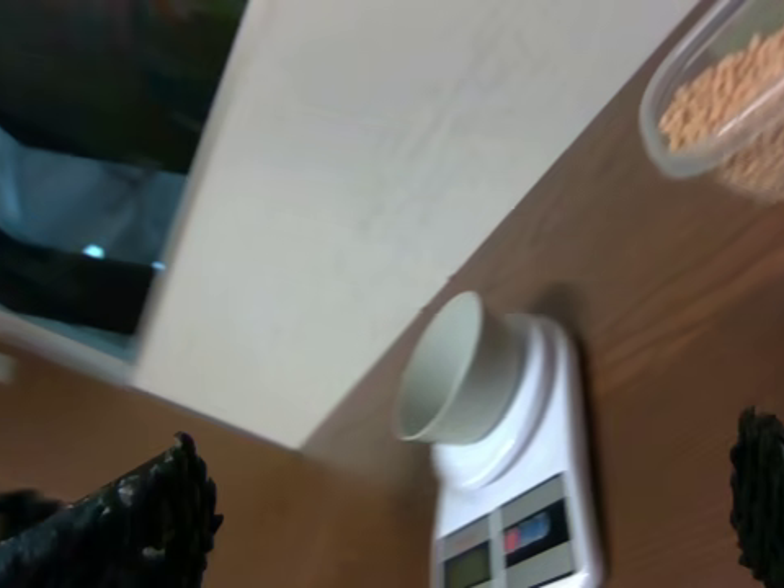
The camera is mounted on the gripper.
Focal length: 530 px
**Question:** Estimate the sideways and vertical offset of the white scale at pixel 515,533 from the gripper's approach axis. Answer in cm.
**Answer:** right: 3.5 cm, then down: 20.1 cm

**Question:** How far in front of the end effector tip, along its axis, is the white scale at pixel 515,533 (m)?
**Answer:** 0.164 m

